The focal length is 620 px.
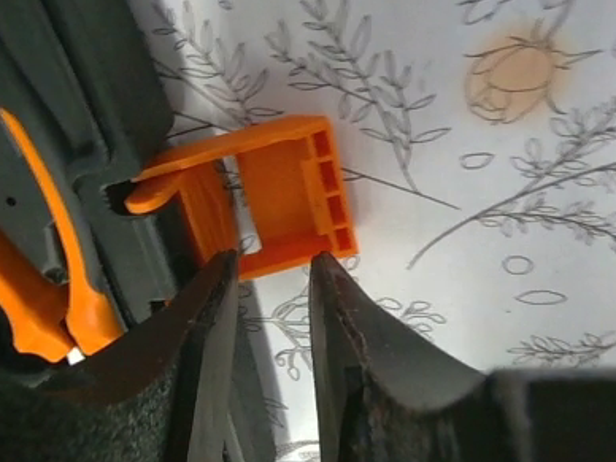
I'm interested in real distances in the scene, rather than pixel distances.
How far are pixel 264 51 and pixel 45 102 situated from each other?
0.165 feet

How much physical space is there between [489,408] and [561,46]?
0.372ft

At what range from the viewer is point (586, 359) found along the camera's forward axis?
167mm

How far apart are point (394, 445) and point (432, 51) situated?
103 millimetres

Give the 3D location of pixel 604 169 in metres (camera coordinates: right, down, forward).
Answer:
(0.065, -0.014, 0.140)

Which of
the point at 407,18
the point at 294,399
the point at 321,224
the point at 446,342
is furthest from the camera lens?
the point at 294,399

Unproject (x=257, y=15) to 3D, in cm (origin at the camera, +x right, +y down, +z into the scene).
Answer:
(-1.1, -4.9, 13.8)

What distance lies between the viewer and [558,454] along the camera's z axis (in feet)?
0.11

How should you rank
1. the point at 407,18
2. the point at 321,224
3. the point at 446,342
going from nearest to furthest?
the point at 407,18, the point at 321,224, the point at 446,342

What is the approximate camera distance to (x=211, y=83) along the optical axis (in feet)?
0.49

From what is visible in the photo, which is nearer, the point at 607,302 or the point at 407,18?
the point at 407,18

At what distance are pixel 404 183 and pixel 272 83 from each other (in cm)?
4.0

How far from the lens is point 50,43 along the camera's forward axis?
119mm

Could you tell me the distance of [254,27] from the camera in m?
0.14

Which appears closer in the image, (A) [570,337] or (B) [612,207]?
(B) [612,207]

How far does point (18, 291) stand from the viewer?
0.17m

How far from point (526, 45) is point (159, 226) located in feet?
0.28

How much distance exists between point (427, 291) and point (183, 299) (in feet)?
0.26

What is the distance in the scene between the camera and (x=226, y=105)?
0.15 meters

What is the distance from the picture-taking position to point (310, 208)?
0.504 ft

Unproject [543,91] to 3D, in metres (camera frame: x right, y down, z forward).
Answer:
(0.050, -0.030, 0.133)

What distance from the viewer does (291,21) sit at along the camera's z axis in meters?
0.14
